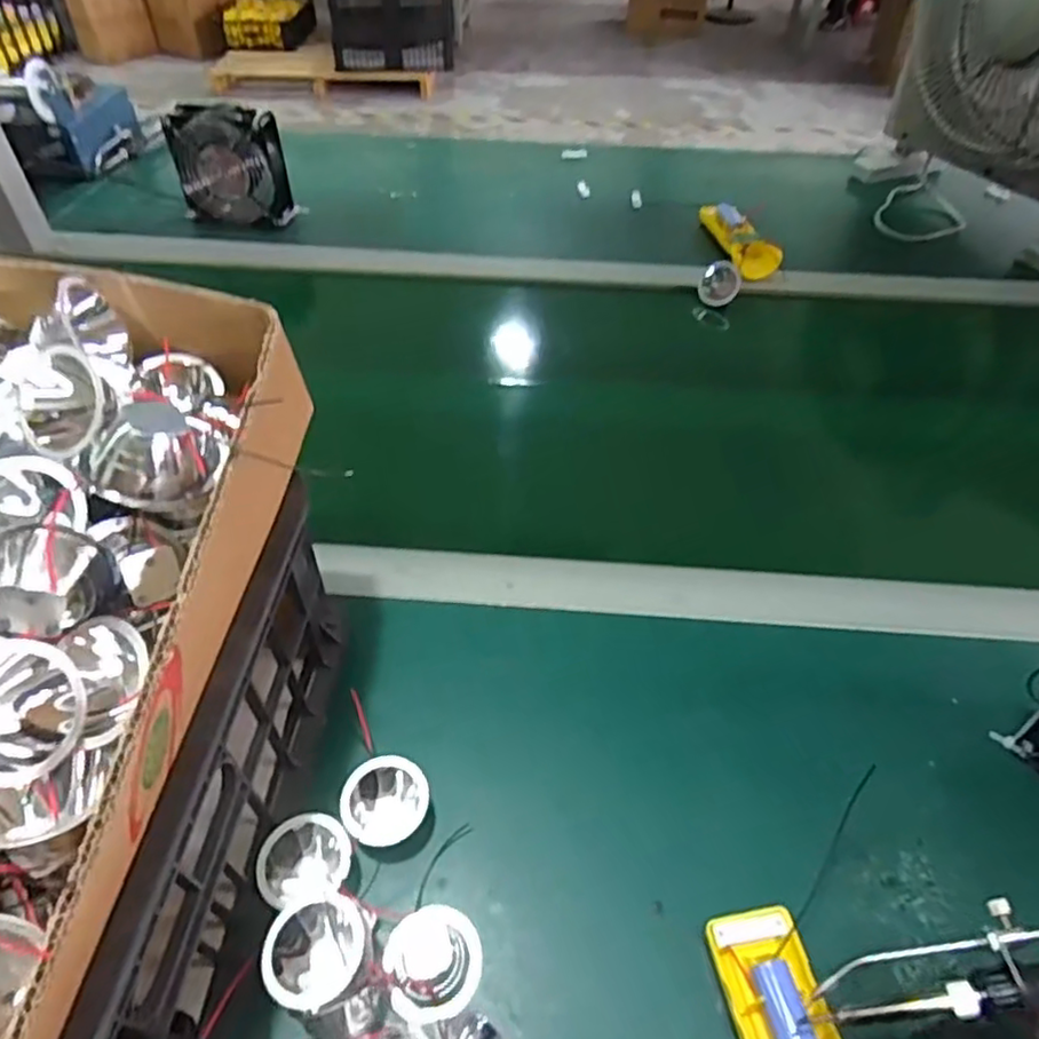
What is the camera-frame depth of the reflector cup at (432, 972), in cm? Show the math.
Edge pixels: (432, 904), (432, 1024)
True size across the line of sight ≈ 5.9 cm
Size in the image = 1024 − 904 = 120 px
Focal length ≈ 700 px
Distance = focal length × true size / size in the image = 700 × 5.9 / 120 = 34.4 cm
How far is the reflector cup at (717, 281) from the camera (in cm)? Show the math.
Edge pixels: (719, 260), (719, 309)
True size across the line of sight ≈ 5.3 cm
Size in the image = 309 − 260 = 49 px
Distance = focal length × true size / size in the image = 700 × 5.3 / 49 = 75.7 cm
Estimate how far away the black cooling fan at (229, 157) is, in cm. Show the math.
Edge pixels: (162, 116), (294, 216)
True size across the line of sight ≈ 19.6 cm
Size in the image = √((294 − 162)² + (216 − 116)²) = 166 px
Distance = focal length × true size / size in the image = 700 × 19.6 / 166 = 82.7 cm
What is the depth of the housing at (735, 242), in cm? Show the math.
Edge pixels: (713, 204), (769, 277)
True size across the line of sight ≈ 11.1 cm
Size in the image = √((769 − 713)² + (277 − 204)²) = 92 px
Distance = focal length × true size / size in the image = 700 × 11.1 / 92 = 84.5 cm
